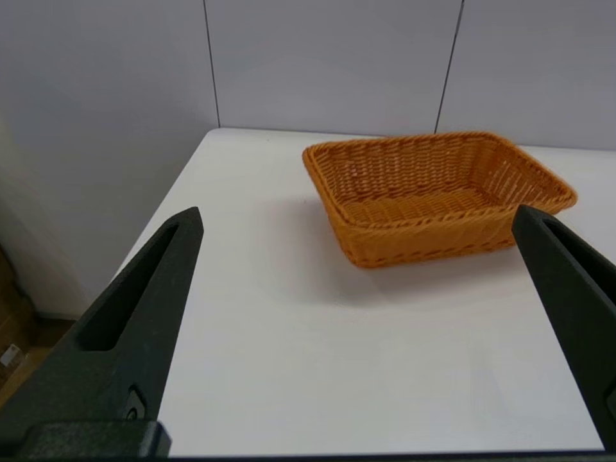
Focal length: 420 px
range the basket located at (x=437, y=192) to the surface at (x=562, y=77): 31 cm
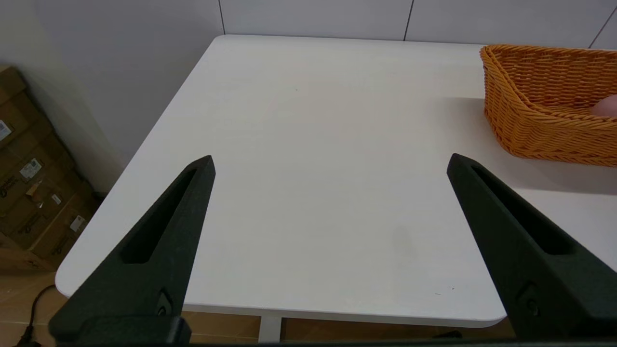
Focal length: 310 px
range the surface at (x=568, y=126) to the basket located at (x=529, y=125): 4 cm
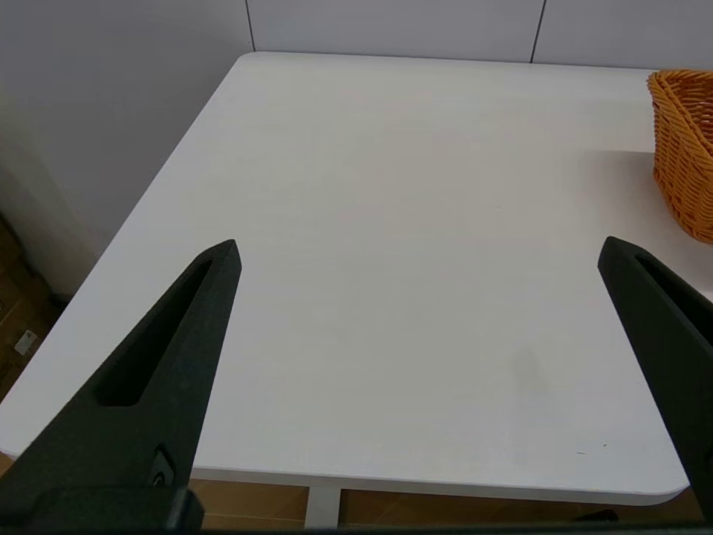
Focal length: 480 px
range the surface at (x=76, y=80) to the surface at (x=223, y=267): 80 cm
